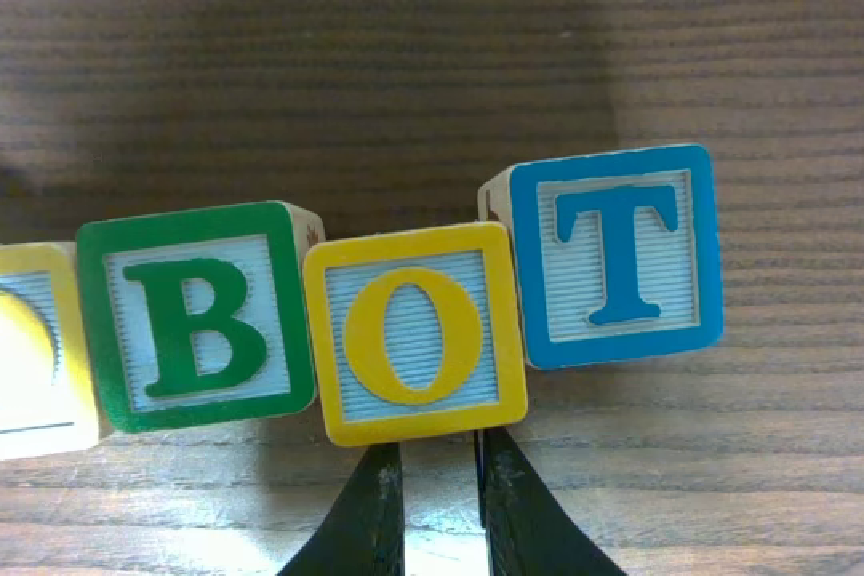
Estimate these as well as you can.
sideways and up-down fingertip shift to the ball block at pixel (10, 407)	Left 0.058 m / up 0.026 m
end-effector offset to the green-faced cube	Left 0.033 m / up 0.041 m / back 0.007 m
